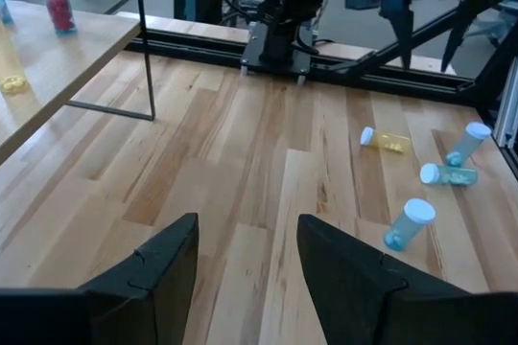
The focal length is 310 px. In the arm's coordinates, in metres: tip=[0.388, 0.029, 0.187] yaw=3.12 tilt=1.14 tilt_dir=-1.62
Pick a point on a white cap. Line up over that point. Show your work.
White cap: pixel (418, 209)
Spot straight below the gripper: below the image
Gap right in the image ~ 0.183 m
Gap up in the image ~ 0.125 m
Image right, in the arm's axes = (cos(yaw), sin(yaw)) = (cos(3.12), sin(3.12)) = (-1.000, 0.022)
Image up, in the arm's axes = (-sin(yaw), cos(yaw)) = (-0.022, -1.000)
Move = gap right * image right + gap up * image up = 0.183 * (-1.000, 0.022) + 0.125 * (-0.022, -1.000) = (-0.186, -0.121) m
Target = tip + move = (0.388, 0.029) + (-0.186, -0.121) = (0.202, -0.092) m
Distance to move = sqrt((-0.186)**2 + (-0.121)**2) = 0.222 m
Lined up before the move (within 0.02 m)? 0.222 >= 0.02, so no
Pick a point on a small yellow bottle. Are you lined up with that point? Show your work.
Small yellow bottle: pixel (378, 139)
Spot straight below the gripper: below the image
Gap right in the image ~ 0.221 m
Gap up in the image ~ 0.293 m
Image right, in the arm's axes = (cos(yaw), sin(yaw)) = (cos(3.12), sin(3.12)) = (-1.000, 0.022)
Image up, in the arm's axes = (-sin(yaw), cos(yaw)) = (-0.022, -1.000)
Move = gap right * image right + gap up * image up = 0.221 * (-1.000, 0.022) + 0.293 * (-0.022, -1.000) = (-0.227, -0.288) m
Target = tip + move = (0.388, 0.029) + (-0.227, -0.288) = (0.161, -0.259) m
Distance to move = sqrt((-0.227)**2 + (-0.288)**2) = 0.367 m
Lined up (within 0.02 m)? 0.367 >= 0.02, so no
